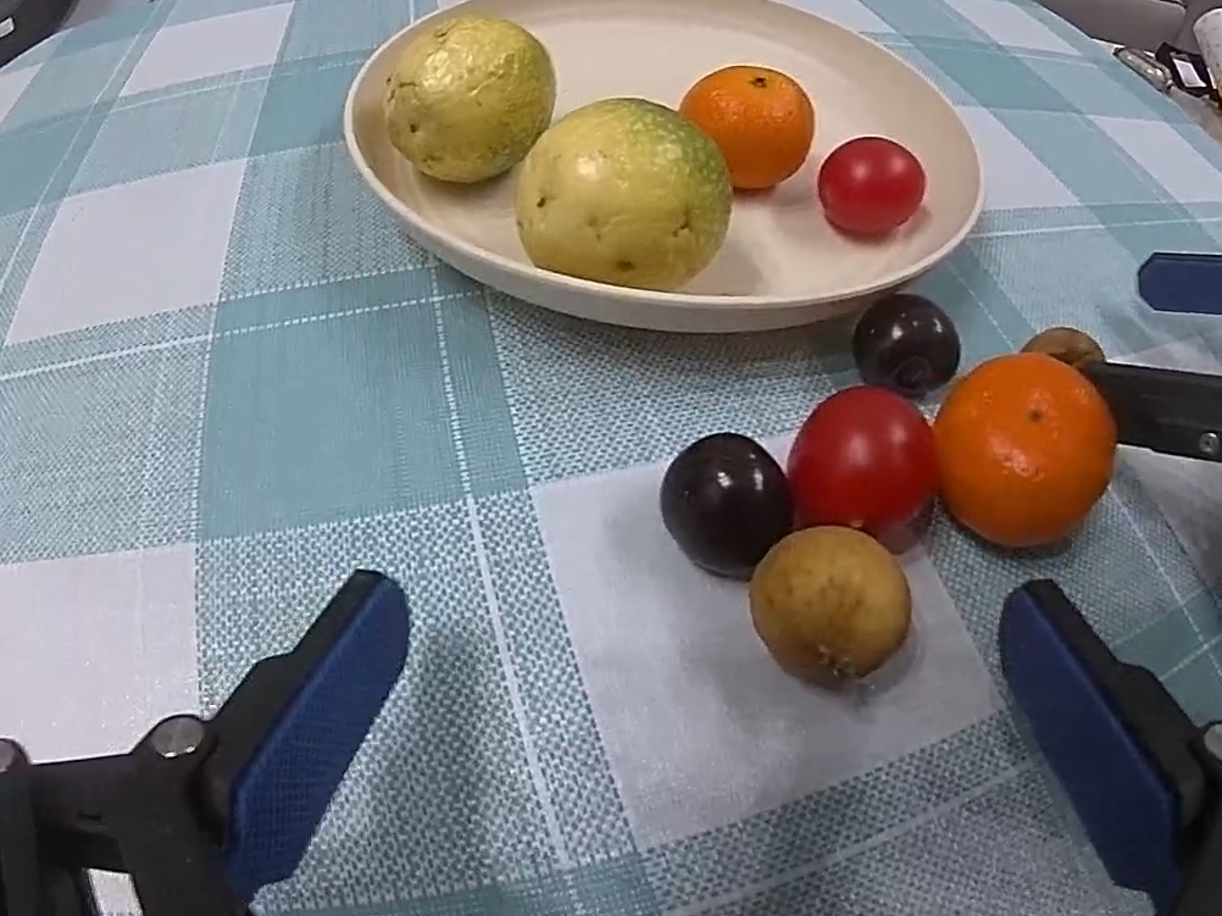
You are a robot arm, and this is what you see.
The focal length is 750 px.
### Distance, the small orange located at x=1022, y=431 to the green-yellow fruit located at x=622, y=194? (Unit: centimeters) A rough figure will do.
Approximately 9 cm

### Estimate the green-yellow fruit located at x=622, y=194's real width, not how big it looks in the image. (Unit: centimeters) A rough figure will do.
Approximately 5 cm

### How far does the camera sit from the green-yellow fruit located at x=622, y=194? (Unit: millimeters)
Approximately 149 mm

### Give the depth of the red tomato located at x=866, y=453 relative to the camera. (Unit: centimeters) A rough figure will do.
Approximately 14 cm

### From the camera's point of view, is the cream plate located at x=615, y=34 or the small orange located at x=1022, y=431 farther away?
The cream plate

